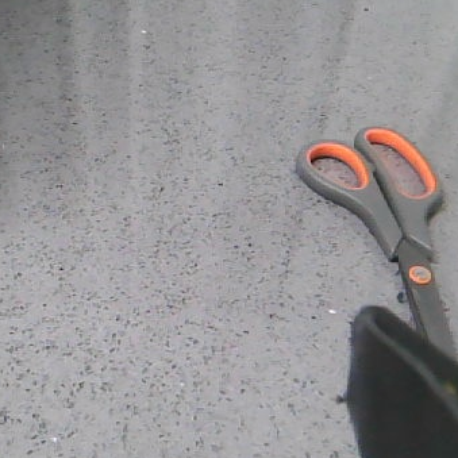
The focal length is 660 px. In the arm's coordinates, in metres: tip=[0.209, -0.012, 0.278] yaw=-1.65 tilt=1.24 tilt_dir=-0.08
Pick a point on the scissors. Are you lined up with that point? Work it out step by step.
Scissors: pixel (396, 214)
Going straight down, the gripper lands: below the image
Offset right in the image ≈ 0.127 m
Offset up in the image ≈ 0.193 m
Image right, in the arm's axes = (cos(yaw), sin(yaw)) = (cos(-1.65), sin(-1.65)) = (-0.079, -0.997)
Image up, in the arm's axes = (-sin(yaw), cos(yaw)) = (0.997, -0.079)
Move = offset right × image right + offset up × image up = 0.127 × (-0.079, -0.997) + 0.193 × (0.997, -0.079) = (0.182, -0.142) m
Target = tip + move = (0.209, -0.012) + (0.182, -0.142) = (0.391, -0.154) m
Distance to move = √(0.182² + (-0.142)²) = 0.231 m
Lined up (within 0.02 m)? 0.231 ≥ 0.02, so no
